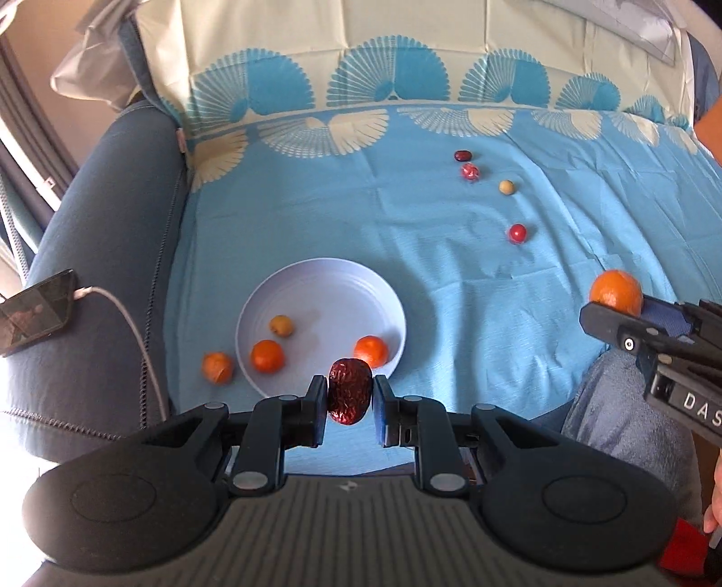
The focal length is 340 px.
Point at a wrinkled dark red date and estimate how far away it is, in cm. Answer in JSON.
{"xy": [349, 375], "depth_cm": 14.1}
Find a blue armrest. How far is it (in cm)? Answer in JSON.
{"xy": [79, 390], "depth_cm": 23.9}
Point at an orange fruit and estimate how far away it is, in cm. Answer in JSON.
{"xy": [615, 288], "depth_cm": 14.8}
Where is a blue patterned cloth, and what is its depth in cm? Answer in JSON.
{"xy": [369, 186], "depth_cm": 53.0}
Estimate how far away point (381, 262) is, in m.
0.453
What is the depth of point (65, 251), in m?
0.298
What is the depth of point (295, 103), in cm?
59.4
